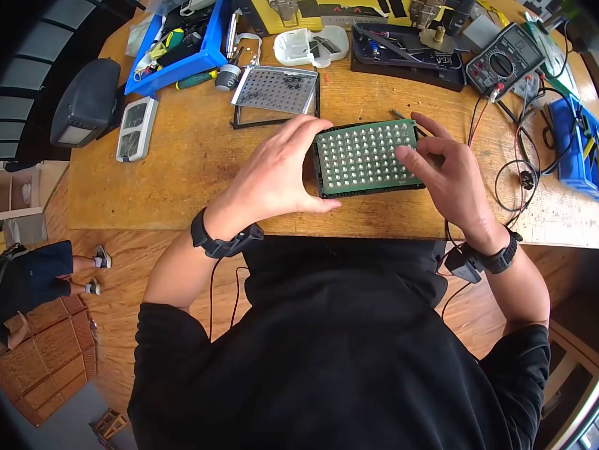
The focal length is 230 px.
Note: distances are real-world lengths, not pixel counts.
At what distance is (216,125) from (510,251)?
1.554 feet

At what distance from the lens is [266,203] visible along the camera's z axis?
25.4cm

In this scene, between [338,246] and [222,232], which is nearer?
[222,232]

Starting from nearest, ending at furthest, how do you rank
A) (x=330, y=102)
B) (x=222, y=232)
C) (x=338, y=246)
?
(x=222, y=232) → (x=330, y=102) → (x=338, y=246)

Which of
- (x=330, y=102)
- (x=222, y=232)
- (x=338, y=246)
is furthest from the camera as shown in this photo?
(x=338, y=246)

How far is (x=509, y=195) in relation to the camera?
0.897 feet

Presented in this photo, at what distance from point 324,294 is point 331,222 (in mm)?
112

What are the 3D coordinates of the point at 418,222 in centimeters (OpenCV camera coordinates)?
(18.0, -0.5, 31.4)

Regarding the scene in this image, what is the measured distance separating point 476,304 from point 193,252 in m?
1.562

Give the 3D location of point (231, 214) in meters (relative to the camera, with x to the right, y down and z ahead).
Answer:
(-0.078, -0.012, 0.256)

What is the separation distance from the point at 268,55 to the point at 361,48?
168mm

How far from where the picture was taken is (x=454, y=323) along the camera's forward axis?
1.039m

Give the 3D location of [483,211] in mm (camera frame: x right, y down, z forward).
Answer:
(192, -18, 184)

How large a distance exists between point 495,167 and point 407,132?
0.206 m

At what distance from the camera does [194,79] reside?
34.0cm

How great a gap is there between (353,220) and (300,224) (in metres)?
0.079

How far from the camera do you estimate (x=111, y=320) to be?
197.2 cm

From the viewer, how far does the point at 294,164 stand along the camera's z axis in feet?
0.798

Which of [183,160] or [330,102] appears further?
[183,160]

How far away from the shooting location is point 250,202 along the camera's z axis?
0.251 m

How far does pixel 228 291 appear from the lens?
51.27 inches

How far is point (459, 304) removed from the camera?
1028 mm
